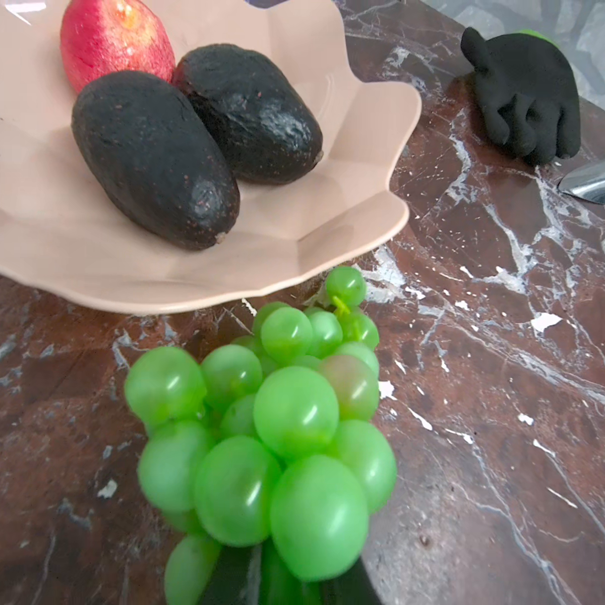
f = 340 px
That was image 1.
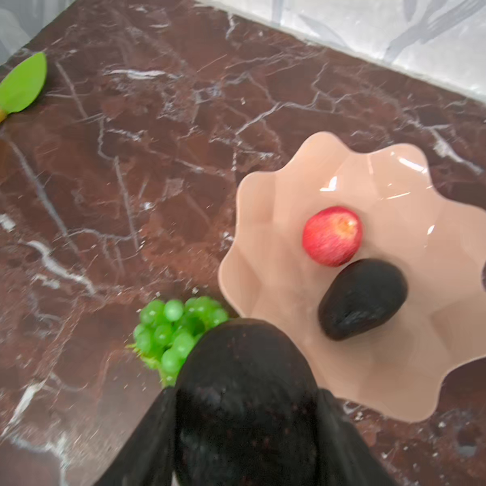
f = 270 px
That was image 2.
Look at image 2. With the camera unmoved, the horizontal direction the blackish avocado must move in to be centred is left.
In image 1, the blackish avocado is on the left.
